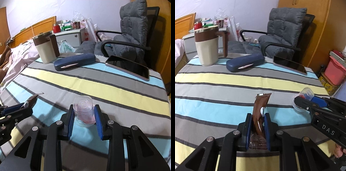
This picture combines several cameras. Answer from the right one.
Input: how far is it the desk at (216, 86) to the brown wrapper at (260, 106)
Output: about 5.3 inches
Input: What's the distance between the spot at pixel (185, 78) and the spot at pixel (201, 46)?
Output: about 4.3 inches
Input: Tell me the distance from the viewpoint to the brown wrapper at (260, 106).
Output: about 4.7 inches
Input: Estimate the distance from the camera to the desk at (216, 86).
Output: about 7.7 inches
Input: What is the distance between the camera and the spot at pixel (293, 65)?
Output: about 13.8 inches
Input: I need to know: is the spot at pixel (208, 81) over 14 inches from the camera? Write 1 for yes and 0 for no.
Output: 0
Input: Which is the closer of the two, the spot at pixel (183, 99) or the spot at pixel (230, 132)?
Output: the spot at pixel (230, 132)
